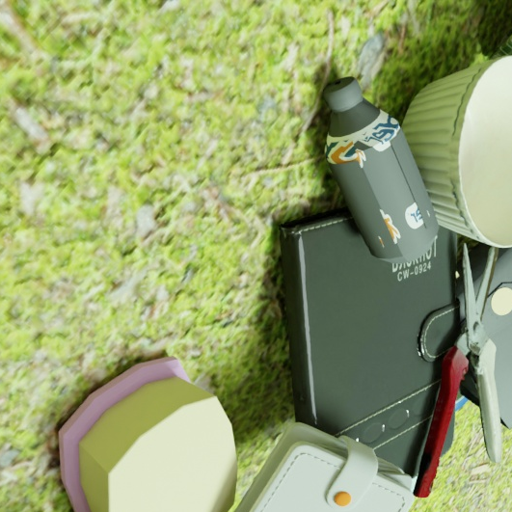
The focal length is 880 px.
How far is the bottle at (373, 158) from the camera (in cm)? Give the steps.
Edges: (337, 79), (412, 260)
Physical span ≈ 11.3 cm
Span in the image = sqrt((412 - 337)^2 + (260 - 79)^2) = 196 px
Distance from the camera = focal length * physical span / span in the image = 880 * 11.3 / 196 = 50.7 cm
